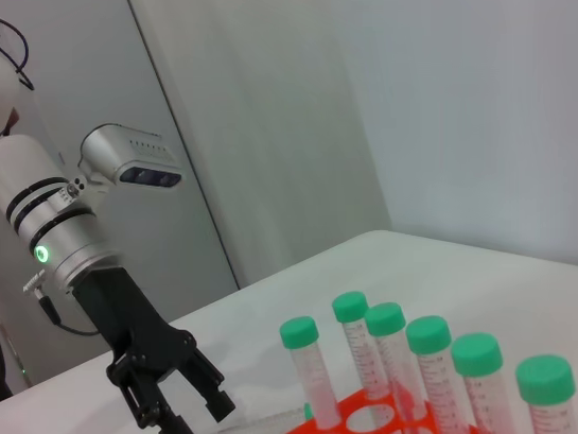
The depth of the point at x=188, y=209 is 185cm.
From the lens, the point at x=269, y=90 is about 129cm away.
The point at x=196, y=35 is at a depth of 147cm.
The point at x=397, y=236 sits 89cm from the camera.
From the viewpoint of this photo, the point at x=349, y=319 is 37cm away.
